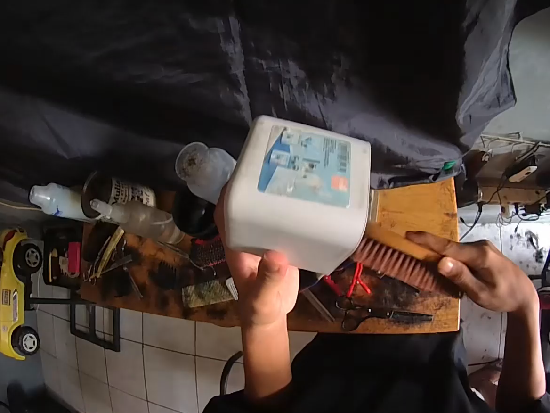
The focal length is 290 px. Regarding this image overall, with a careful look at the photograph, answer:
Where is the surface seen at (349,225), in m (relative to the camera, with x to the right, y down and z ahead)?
(0.044, 0.011, 0.168)

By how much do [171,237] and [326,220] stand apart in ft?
1.333

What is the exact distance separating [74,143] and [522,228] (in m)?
1.644

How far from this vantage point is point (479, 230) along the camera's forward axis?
1114mm

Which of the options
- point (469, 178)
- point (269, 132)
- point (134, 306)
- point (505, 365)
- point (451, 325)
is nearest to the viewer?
point (269, 132)

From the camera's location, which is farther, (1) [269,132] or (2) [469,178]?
(2) [469,178]

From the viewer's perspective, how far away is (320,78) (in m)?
0.239

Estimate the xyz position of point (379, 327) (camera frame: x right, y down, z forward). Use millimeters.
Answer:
(155, 177, 381)

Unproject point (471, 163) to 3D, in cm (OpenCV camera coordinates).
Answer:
(43.9, -10.9, 53.9)

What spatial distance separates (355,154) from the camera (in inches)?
7.45

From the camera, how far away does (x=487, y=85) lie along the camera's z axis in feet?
0.690

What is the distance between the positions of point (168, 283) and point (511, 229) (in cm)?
150.3

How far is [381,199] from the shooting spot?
42.4 cm

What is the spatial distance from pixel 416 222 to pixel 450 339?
200 millimetres

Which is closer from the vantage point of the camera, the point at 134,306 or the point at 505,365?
the point at 505,365

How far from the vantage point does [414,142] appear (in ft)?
0.992

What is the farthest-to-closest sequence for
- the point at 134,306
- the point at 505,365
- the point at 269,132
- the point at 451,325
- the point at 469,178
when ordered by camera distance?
the point at 469,178
the point at 134,306
the point at 451,325
the point at 505,365
the point at 269,132

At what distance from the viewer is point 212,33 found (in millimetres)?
190

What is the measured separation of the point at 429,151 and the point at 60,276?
1.439 m

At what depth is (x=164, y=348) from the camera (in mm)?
1409

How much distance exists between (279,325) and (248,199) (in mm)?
167

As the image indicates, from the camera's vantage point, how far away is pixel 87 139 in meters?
0.298

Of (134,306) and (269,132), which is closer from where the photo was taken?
(269,132)
